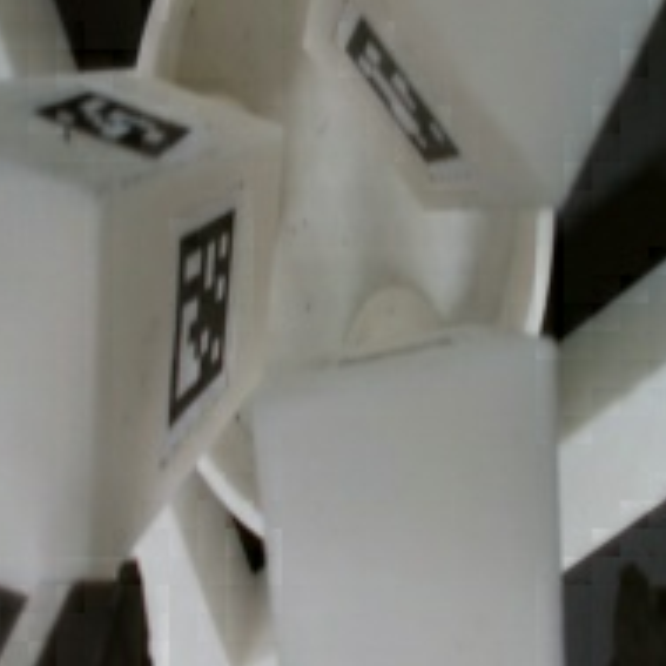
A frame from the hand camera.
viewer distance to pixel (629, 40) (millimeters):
64
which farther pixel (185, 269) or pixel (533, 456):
pixel (185, 269)
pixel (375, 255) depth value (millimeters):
157
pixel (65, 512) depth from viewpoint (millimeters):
80
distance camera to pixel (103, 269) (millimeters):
75
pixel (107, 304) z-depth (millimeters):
77
